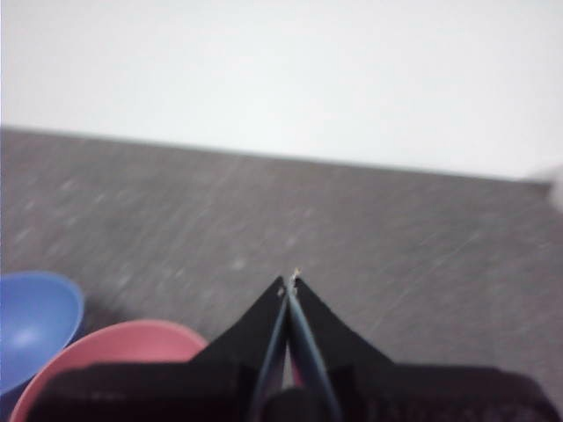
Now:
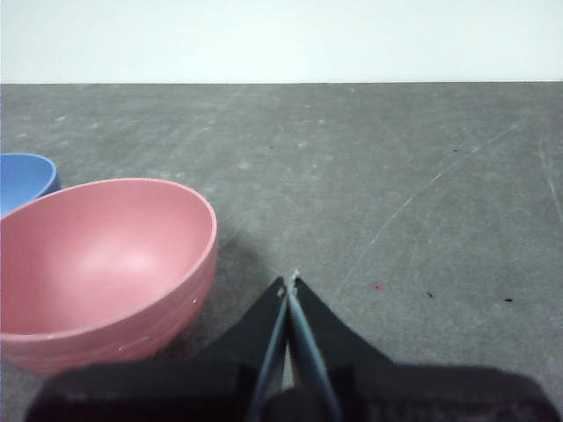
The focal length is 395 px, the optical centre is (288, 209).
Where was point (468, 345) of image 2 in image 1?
out of view
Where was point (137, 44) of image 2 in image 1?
[141, 107]
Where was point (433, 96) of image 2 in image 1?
[408, 187]
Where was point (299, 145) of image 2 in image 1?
[289, 241]
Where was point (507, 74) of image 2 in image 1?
[474, 166]
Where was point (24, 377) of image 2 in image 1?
out of view
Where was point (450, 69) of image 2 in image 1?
[426, 157]
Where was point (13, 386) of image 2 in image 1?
out of view
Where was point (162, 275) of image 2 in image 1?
hidden
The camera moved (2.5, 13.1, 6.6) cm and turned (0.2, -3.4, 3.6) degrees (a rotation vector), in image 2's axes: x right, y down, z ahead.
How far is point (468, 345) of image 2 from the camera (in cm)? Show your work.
Match in image 1: out of view, so can't triangulate
Depth ≈ 25.2 cm
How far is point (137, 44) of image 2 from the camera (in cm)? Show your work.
Match in image 1: (141, 107)
Lens distortion: small
Without the rotation = (141, 107) rotated by (-0.2, 3.4, -3.6) degrees = (161, 119)
Disparity in y = 119 - 44 = 75 px
Pixels from centre = 119 - 209 = -90 px
Depth = (focal length * move down - pixels from centre * move ahead) / disparity = (395 * 13.1 - (-90) * 6.6) / 75 = (5174.5 - (-594)) / 75 = 5768.5 / 75 = 76.9 cm
